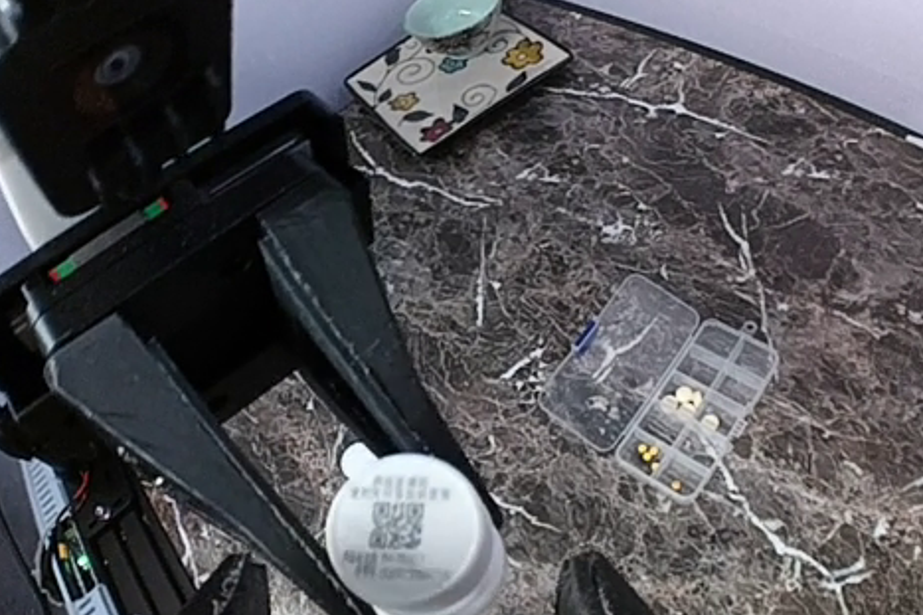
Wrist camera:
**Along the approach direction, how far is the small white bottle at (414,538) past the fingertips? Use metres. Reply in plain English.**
The remaining forward travel before the fingers are even with the small white bottle at (414,538) is 0.006 m.

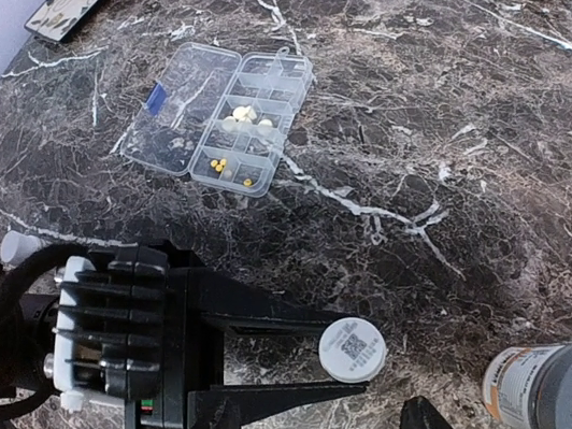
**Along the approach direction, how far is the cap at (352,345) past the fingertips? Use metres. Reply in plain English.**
The remaining forward travel before the fingers are even with the cap at (352,345) is 0.044 m.

